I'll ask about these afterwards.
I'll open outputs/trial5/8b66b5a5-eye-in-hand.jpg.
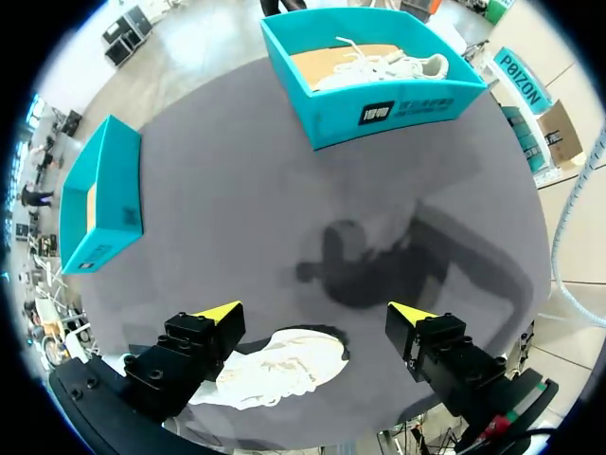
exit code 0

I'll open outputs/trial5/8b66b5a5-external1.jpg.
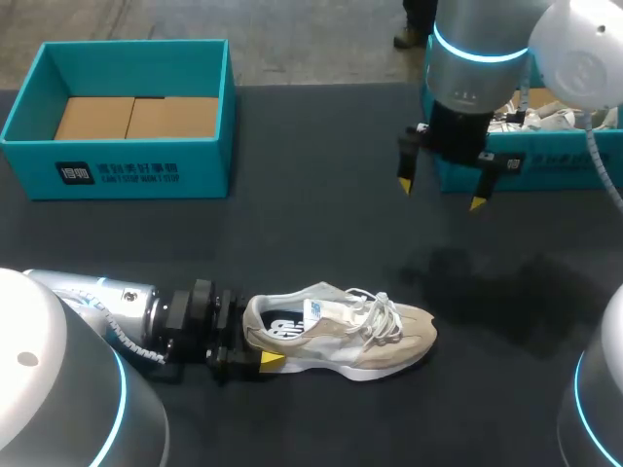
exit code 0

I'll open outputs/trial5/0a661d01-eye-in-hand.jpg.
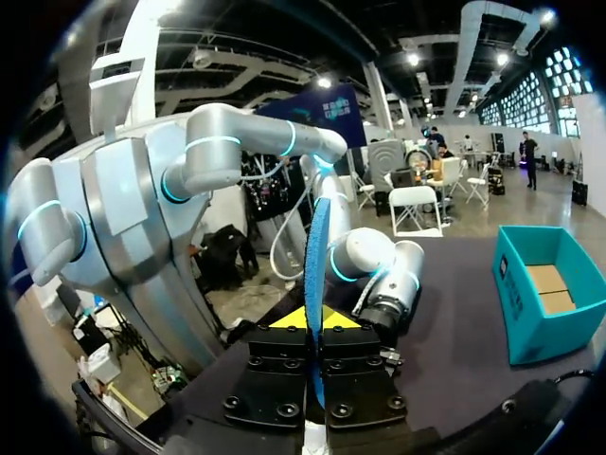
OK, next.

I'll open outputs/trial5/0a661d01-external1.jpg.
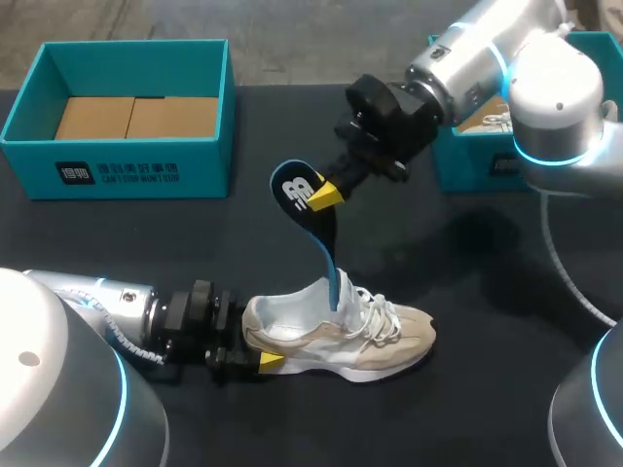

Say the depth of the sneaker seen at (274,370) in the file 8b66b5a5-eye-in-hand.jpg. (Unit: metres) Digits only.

0.222

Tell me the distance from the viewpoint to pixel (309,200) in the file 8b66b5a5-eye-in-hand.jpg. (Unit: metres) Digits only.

0.321

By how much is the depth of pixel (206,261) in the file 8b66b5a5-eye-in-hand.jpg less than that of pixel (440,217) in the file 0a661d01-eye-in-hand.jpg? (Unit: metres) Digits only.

2.342

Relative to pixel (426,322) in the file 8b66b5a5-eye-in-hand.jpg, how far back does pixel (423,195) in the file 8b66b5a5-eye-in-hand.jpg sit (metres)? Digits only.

0.248

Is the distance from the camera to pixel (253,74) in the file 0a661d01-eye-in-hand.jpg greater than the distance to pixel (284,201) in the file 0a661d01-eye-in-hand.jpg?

Yes

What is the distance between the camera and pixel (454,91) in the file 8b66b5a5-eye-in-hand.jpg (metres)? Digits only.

0.213

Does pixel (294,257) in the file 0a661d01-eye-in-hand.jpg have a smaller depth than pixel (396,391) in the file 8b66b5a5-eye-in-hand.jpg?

No

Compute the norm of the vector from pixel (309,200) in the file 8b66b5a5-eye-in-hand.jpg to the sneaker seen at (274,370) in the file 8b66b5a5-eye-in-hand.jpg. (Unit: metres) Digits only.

0.263

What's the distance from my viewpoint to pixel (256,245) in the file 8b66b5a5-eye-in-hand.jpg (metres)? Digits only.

0.317

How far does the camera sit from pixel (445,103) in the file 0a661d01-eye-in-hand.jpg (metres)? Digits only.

4.530

